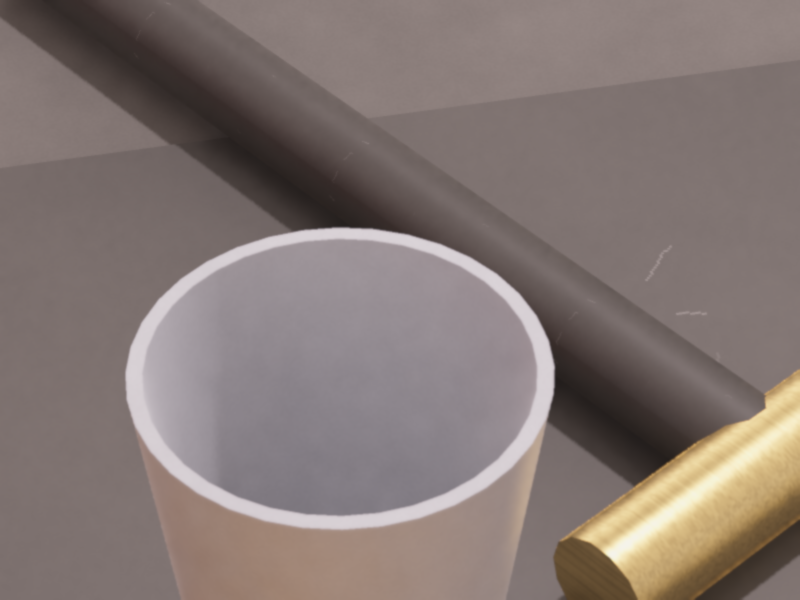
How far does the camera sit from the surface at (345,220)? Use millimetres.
Approx. 656 mm.
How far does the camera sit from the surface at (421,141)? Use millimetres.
Approx. 692 mm.
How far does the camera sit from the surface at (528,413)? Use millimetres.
Approx. 493 mm.
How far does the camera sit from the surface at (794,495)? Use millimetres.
Approx. 576 mm.
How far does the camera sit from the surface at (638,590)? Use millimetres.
Approx. 551 mm.
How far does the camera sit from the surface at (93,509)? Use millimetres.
Approx. 596 mm.
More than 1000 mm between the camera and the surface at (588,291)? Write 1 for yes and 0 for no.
0
